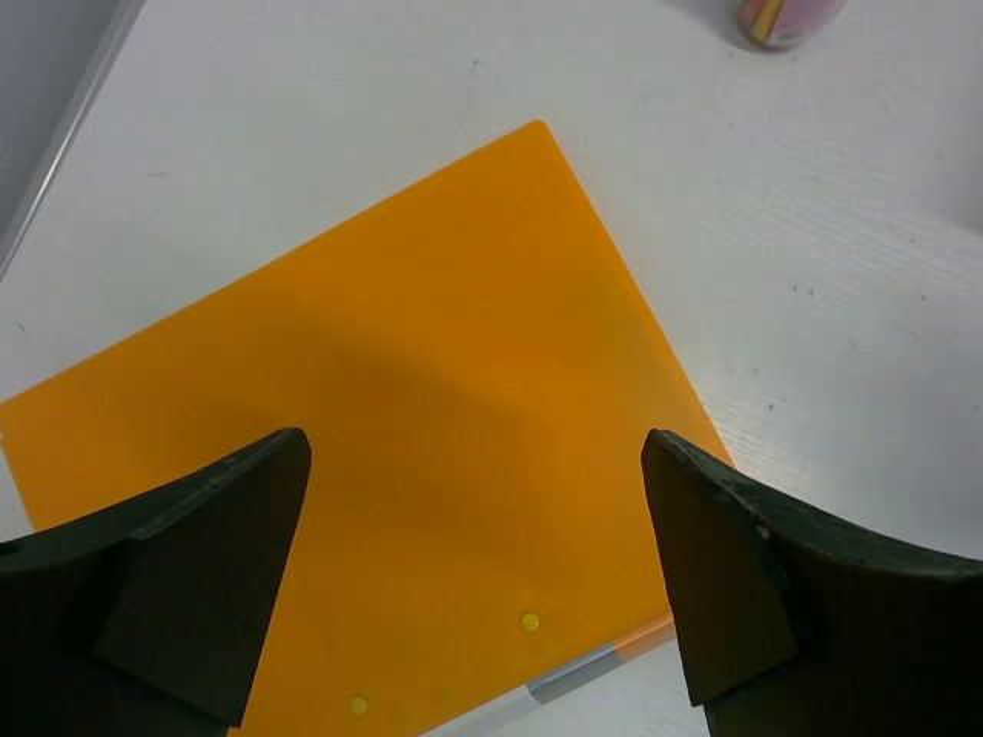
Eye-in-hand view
1. From the tips of the fingers, how far is it to the orange folder at [469, 356], in centimetres?
13.4 centimetres
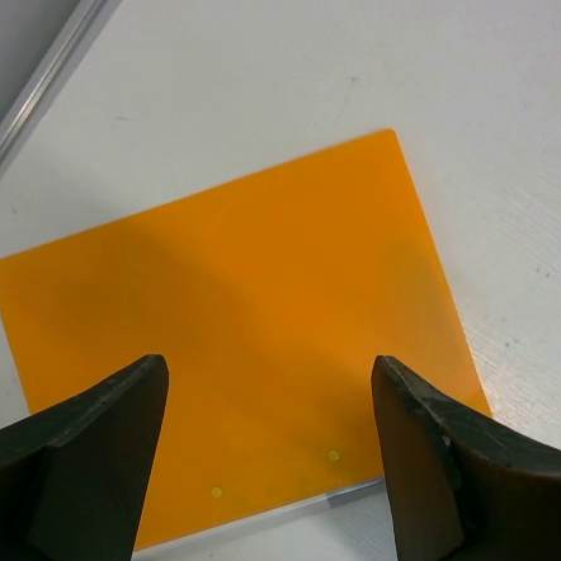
2. From the tips of the fingers, how far is it to the orange folder at [273, 279], in centimetres?
21.1 centimetres
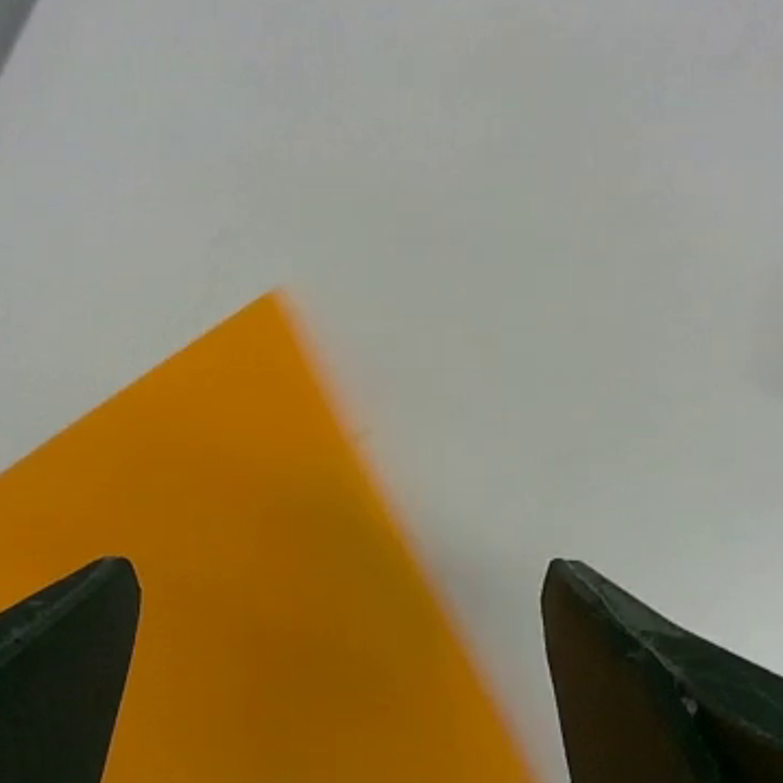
3. From the tips of the fingers, how far is it to the orange folder at [315, 744], in centimetres?
19.9 centimetres
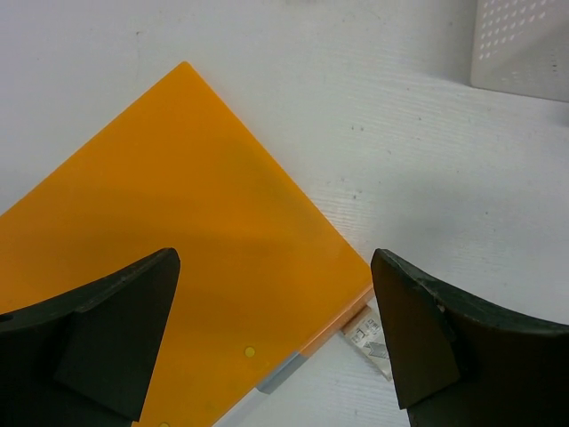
4. From the tips of the fingers, how far is it to the orange folder at [174, 175], in centimetres?
15.5 centimetres
